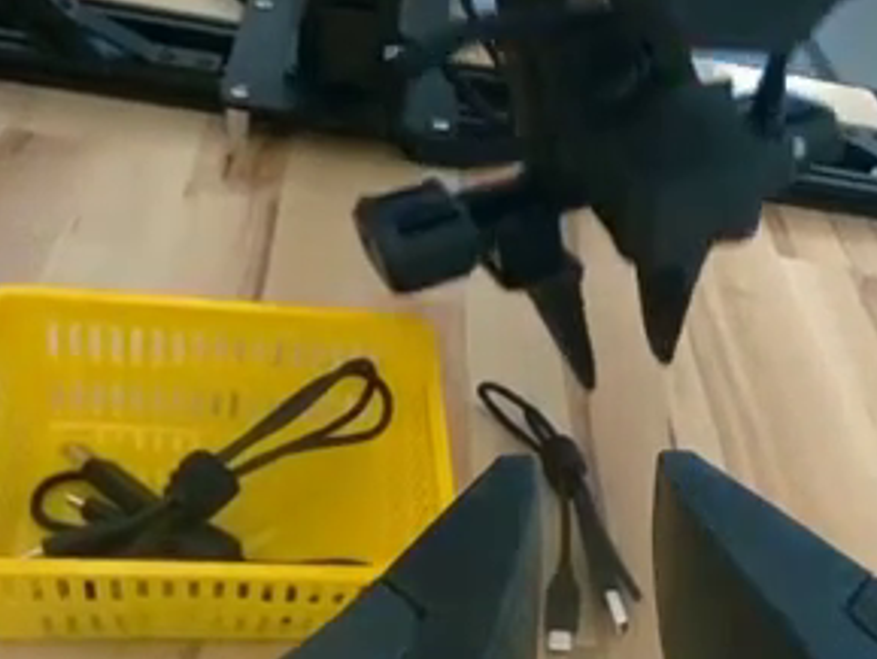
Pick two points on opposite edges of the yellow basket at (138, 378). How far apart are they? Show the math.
Real span: about 11.4 cm
Edges: (165, 635), (187, 299)
Span in the image = sqrt((187 - 165)^2 + (635 - 299)^2) = 337 px
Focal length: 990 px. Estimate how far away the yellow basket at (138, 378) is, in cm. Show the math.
Depth = focal length * real span / span in the image = 990 * 11.4 / 337 = 33.5 cm
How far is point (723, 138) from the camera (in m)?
0.297
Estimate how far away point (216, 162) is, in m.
0.507
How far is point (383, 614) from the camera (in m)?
0.067
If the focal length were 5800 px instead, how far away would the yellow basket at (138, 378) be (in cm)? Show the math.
Depth = focal length * real span / span in the image = 5800 * 11.4 / 337 = 196.2 cm
